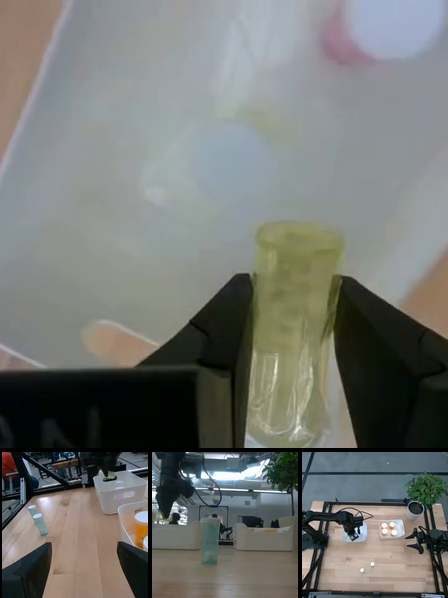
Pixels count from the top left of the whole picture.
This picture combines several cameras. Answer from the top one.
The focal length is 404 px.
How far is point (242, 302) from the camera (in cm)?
8.6
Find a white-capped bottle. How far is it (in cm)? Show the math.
Pixel: (386, 25)
Edge pixels: (324, 32), (438, 32)
Size in pixels = 438 − 324 = 114 px
Actual size ≈ 4.7 cm
Depth = focal length × actual size / size in pixels = 404 × 4.7 / 114 = 16.7 cm
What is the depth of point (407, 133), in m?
0.178
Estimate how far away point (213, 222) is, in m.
0.194
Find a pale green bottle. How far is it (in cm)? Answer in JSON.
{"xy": [295, 310], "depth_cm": 11.0}
